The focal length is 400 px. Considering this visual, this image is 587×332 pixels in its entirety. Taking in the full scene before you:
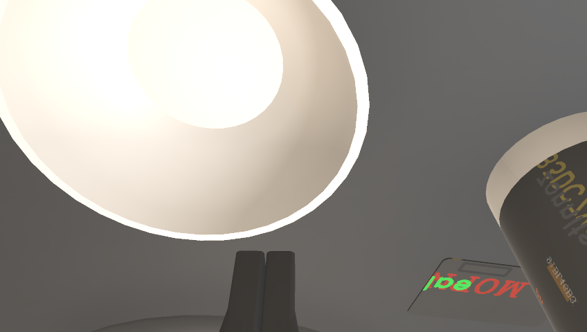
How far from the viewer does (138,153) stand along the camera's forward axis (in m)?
0.14

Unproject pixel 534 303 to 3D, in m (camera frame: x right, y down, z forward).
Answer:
(0.139, 0.080, 0.232)

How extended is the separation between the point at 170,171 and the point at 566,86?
0.14 meters

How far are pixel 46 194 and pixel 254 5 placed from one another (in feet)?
0.42

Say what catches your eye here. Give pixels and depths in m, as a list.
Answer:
- card [479, 294]: 0.225 m
- bowl [185, 108]: 0.143 m

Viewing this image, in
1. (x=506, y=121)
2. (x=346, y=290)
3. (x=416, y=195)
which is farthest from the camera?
(x=346, y=290)

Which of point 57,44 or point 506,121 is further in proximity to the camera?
point 506,121

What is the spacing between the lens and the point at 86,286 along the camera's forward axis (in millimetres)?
220

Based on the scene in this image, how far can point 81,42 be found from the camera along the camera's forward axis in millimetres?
117

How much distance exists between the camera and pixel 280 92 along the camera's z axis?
138 millimetres

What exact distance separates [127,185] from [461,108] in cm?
12.2

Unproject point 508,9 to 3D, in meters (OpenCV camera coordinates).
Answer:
(0.067, -0.049, 0.125)

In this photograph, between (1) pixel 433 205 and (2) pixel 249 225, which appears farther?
(1) pixel 433 205

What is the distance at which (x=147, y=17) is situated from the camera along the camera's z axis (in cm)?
12.2

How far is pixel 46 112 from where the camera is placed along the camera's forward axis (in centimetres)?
11.6

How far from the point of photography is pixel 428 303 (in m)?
0.23

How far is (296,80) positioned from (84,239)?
13.6 cm

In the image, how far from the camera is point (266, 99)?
0.14 meters
